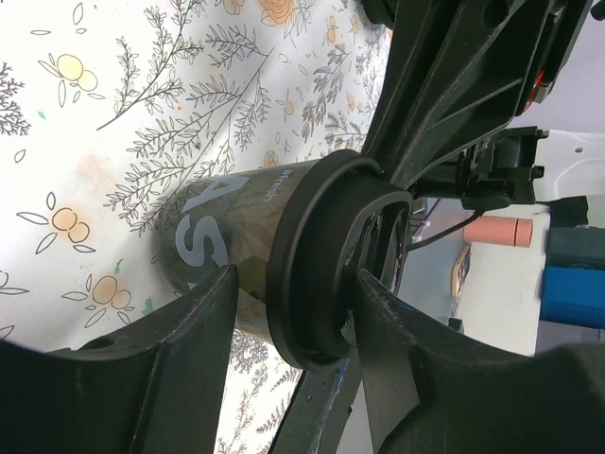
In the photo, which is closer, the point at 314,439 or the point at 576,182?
the point at 314,439

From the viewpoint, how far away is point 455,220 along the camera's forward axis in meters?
0.743

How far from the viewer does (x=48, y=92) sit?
0.466 ft

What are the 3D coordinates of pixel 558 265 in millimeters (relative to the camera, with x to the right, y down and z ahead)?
(1714, 227, 2389)

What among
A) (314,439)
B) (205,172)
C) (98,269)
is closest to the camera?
(98,269)

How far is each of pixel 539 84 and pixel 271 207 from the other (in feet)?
0.460

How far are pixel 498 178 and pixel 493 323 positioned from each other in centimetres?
214.2

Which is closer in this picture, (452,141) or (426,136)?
(426,136)

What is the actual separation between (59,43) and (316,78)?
0.191 metres

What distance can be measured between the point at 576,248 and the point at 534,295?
46.7 centimetres

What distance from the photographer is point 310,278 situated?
124 mm

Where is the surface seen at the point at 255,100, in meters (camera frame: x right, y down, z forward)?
(-0.025, -0.083, 0.238)

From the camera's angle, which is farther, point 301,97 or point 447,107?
point 301,97

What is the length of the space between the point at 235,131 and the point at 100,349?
0.180 m

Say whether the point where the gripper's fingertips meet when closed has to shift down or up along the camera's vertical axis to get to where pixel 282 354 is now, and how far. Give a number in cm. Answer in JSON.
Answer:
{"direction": "down", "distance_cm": 2.6}

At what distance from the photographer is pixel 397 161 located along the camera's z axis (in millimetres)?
158

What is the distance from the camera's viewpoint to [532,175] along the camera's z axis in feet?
1.270

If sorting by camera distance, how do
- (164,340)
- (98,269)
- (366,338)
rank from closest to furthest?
(164,340), (366,338), (98,269)

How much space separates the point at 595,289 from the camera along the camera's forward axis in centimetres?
216.9

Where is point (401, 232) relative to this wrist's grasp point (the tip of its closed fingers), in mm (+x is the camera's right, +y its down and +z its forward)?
(45, -17, 3)

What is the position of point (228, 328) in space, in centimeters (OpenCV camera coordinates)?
(-2.3, 3.3, 12.5)

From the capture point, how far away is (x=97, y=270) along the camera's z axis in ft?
0.540

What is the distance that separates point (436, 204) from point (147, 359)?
0.574 metres

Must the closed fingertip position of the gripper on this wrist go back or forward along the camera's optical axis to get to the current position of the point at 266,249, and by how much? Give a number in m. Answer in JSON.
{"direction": "back", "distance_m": 0.019}

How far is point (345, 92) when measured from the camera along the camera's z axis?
13.20 inches

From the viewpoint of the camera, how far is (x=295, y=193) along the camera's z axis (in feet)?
0.413

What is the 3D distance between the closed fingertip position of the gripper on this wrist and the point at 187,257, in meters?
0.050
